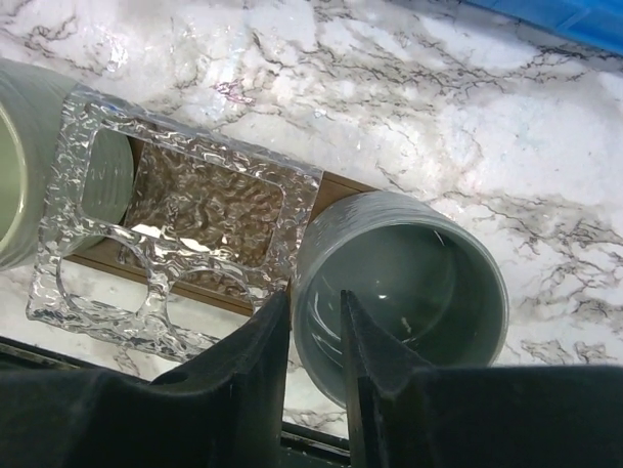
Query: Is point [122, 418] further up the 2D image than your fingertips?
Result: no
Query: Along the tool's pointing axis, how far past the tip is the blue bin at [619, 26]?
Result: 14.6 cm
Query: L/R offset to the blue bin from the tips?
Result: right by 16.1 cm
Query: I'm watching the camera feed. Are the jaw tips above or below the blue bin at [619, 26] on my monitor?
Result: below
